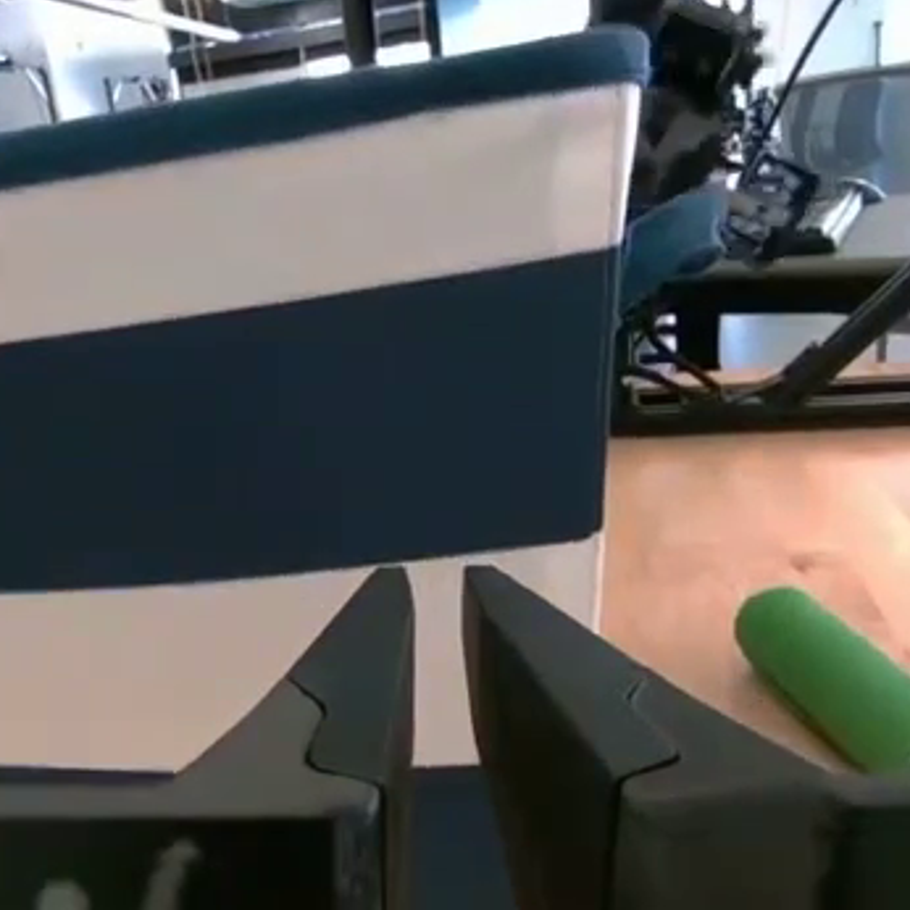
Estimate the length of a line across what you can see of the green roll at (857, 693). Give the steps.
Real size: about 3.8 cm
Edge pixels: (826, 735), (885, 657)
Size in the image = sqrt((885 - 826)^2 + (735 - 657)^2) = 98 px
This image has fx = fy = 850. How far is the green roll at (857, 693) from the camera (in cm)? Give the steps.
Distance = focal length * real size / size in the image = 850 * 3.8 / 98 = 33.0 cm
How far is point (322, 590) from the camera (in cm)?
21.1
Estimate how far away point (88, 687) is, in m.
0.239
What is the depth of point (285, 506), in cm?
20.1
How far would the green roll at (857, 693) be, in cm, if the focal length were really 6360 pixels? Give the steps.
Distance = focal length * real size / size in the image = 6360 * 3.8 / 98 = 246.6 cm
